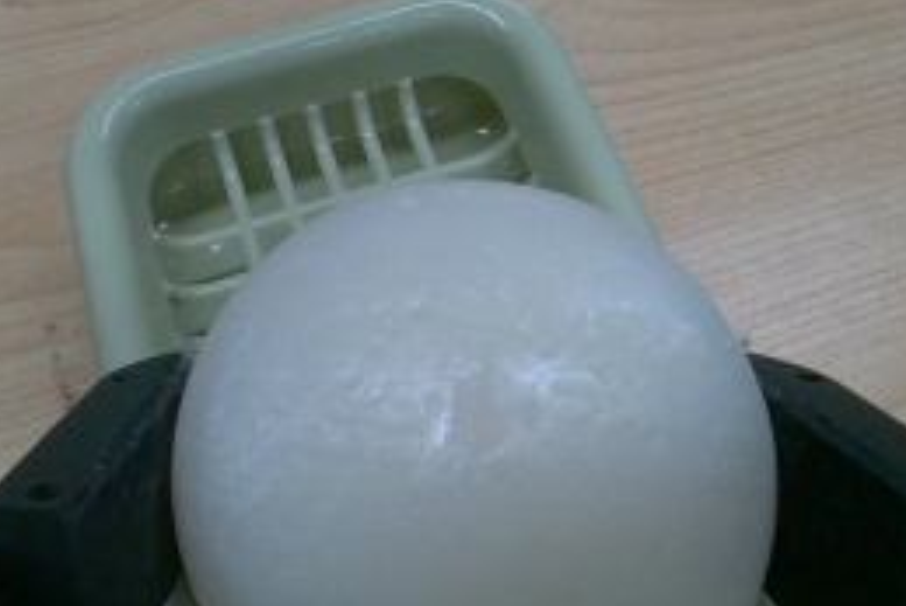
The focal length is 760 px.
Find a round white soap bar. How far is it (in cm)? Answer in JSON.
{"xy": [473, 467], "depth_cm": 6.7}
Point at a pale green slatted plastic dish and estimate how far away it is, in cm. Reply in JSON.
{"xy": [418, 85], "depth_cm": 13.7}
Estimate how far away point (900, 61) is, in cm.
16.3
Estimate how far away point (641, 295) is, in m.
0.075
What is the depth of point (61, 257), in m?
0.149
